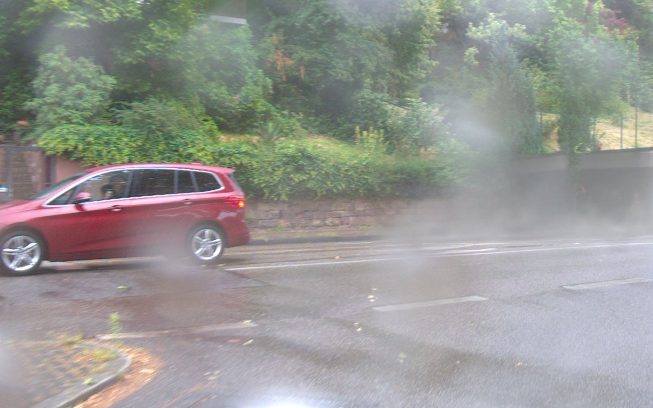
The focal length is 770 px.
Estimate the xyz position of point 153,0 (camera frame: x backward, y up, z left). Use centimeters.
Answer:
(-2114, 533, 475)

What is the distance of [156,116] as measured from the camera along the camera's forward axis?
19679 mm

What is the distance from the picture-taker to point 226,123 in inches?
988

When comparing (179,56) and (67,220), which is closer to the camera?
(67,220)

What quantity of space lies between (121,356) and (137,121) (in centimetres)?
1491

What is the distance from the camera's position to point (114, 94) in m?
23.2

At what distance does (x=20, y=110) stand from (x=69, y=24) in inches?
163

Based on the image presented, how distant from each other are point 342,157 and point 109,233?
38.2ft

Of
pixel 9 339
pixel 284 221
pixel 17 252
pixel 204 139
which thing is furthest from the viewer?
pixel 284 221

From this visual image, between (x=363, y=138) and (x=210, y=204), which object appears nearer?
(x=210, y=204)

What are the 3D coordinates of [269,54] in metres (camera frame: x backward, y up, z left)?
(-26.07, 4.84, 1.94)

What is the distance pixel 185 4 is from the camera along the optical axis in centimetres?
2129

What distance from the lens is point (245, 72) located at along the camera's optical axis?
25.3 m

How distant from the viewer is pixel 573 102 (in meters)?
28.0

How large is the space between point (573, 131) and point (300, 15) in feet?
35.6

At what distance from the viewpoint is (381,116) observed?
2658cm

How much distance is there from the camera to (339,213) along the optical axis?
2263 cm

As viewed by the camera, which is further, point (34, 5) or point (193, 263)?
point (34, 5)

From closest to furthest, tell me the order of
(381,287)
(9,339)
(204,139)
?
1. (9,339)
2. (381,287)
3. (204,139)

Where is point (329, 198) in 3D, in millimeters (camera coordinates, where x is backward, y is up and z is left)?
(-22489, 166, -82)

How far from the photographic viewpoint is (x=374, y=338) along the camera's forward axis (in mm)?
7187

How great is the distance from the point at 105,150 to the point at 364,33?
466 inches

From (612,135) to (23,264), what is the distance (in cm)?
3399
